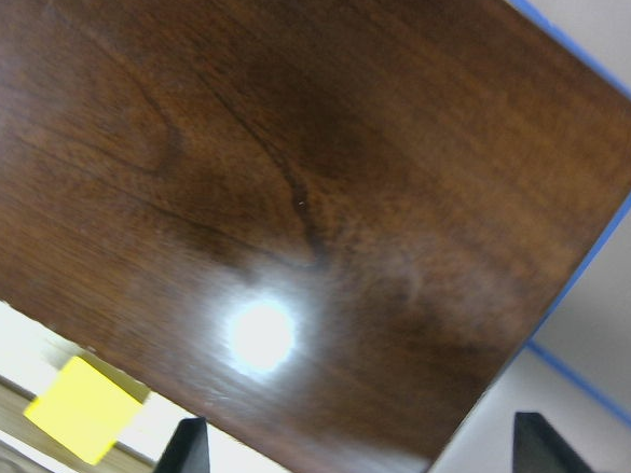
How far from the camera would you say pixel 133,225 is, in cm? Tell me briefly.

Pixel 133,225 appears at a camera distance of 20.9 centimeters.

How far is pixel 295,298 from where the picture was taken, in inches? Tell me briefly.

From where the picture was taken, pixel 295,298 is about 8.4 inches away.

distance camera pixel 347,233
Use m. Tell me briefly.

The estimated depth of pixel 347,233 from the camera is 0.211 meters.

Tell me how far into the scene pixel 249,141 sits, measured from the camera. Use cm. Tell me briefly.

From where the picture was taken, pixel 249,141 is about 20.6 centimeters away.

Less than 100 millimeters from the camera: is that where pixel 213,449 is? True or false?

false

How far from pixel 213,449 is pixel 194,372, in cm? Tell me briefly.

Straight-line distance, pixel 194,372 to pixel 213,449: 15.9 centimeters.

